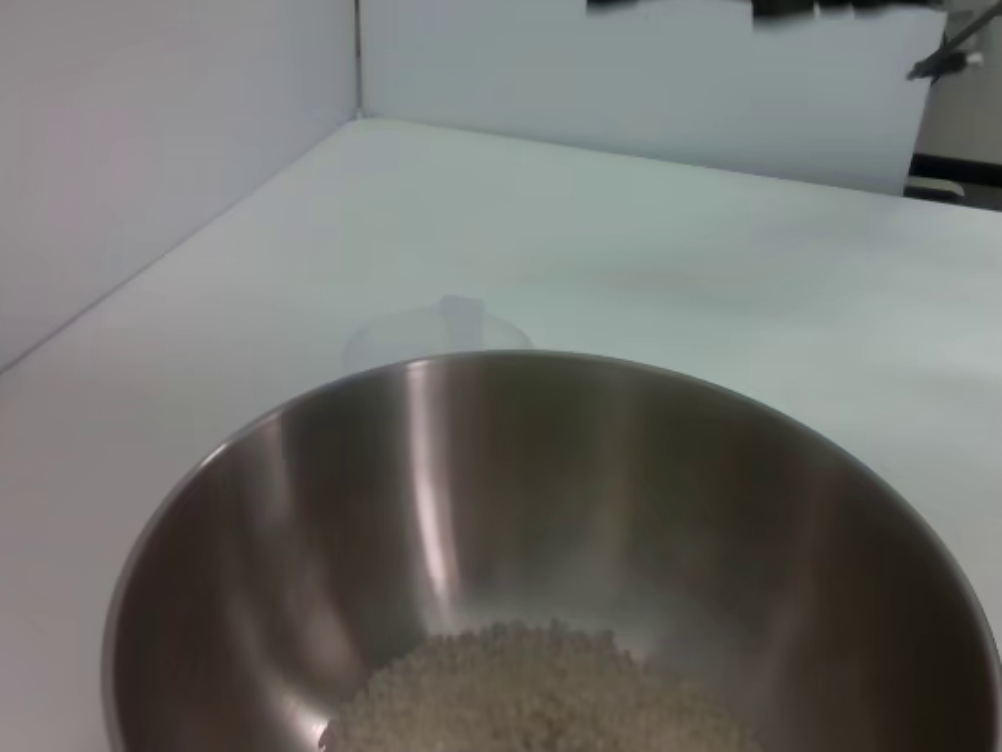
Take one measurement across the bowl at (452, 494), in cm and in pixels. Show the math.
Real span ≈ 21.3 cm
Edge pixels: (134, 552), (946, 552)
Span in the image = 946 − 134 = 812 px
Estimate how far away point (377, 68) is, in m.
0.826
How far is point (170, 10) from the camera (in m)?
0.591
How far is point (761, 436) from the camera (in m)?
0.353
